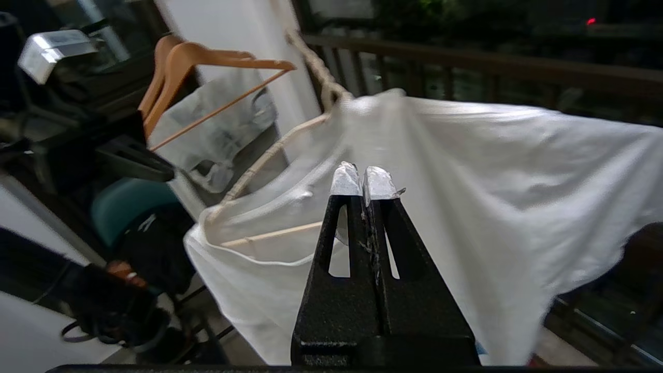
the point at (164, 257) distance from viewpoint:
93.3 cm
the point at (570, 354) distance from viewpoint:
89.5 cm
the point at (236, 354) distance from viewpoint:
138.7 cm
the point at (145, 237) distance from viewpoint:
96.4 cm
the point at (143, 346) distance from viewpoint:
58.3 cm
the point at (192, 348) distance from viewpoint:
63.1 cm
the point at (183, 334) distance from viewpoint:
61.6 cm
